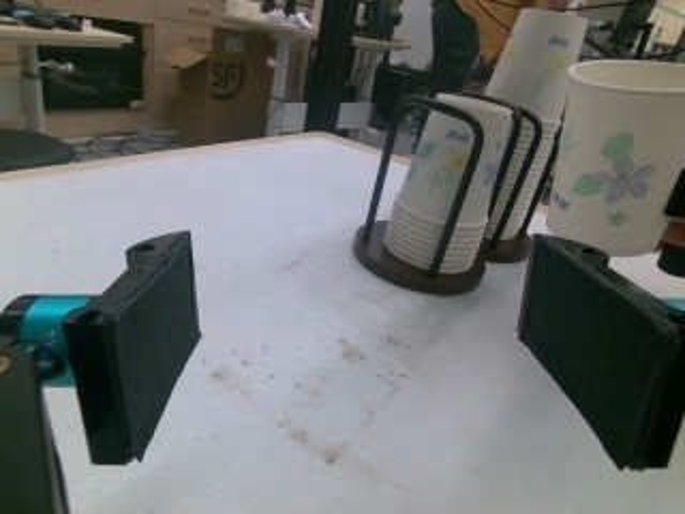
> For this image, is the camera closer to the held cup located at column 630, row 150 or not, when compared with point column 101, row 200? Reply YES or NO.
YES
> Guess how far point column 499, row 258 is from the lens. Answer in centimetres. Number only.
41.9
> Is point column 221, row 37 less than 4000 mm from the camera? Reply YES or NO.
YES
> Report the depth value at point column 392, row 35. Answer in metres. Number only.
3.245
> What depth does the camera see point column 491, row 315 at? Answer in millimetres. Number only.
334
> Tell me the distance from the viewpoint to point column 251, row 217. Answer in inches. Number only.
16.1
